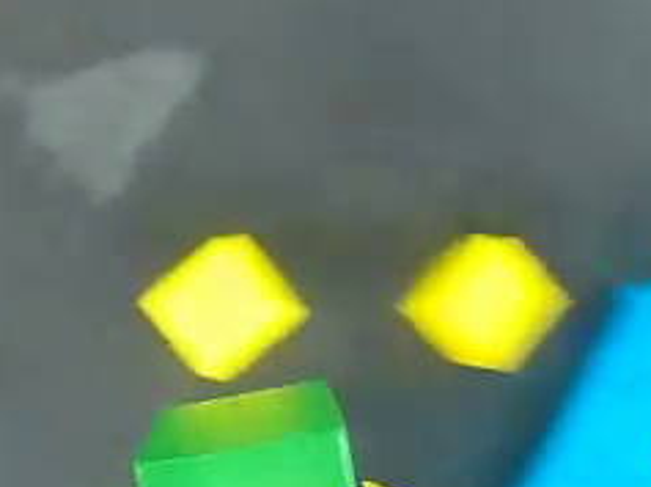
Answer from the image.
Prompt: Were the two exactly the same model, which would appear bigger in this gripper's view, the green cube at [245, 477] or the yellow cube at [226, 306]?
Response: the green cube

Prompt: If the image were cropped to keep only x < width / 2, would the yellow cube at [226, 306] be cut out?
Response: no

